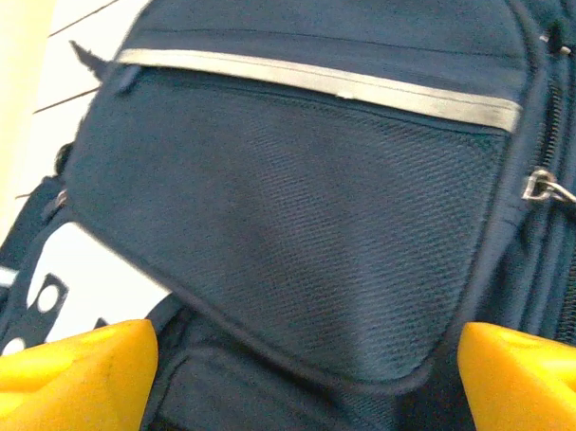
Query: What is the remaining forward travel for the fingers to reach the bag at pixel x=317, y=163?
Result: around 7.3 cm
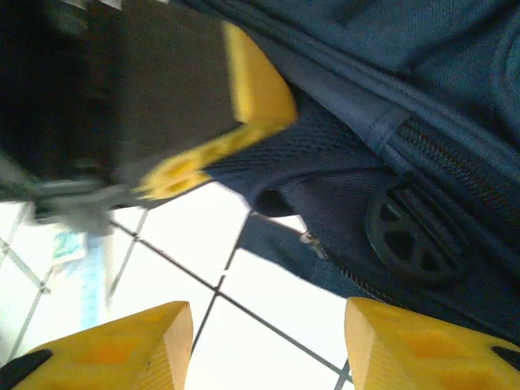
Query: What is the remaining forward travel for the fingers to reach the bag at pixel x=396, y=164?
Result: around 3.7 cm
